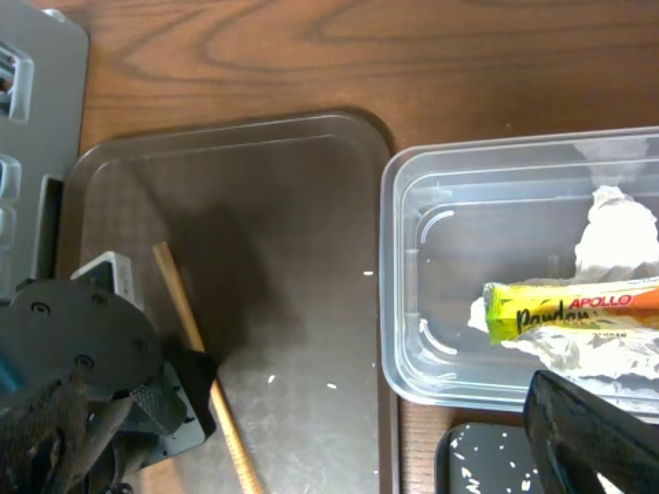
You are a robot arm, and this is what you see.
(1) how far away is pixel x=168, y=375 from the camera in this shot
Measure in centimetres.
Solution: About 24.7 centimetres from the camera.
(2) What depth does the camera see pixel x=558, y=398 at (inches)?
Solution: Looks like 3.4 inches.
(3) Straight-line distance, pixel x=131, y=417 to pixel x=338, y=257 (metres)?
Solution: Roughly 0.182 metres.
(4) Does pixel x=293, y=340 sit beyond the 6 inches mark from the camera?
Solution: yes
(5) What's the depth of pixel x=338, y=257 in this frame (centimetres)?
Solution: The depth is 34.5 centimetres.
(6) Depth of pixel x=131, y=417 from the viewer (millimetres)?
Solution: 225 millimetres from the camera.
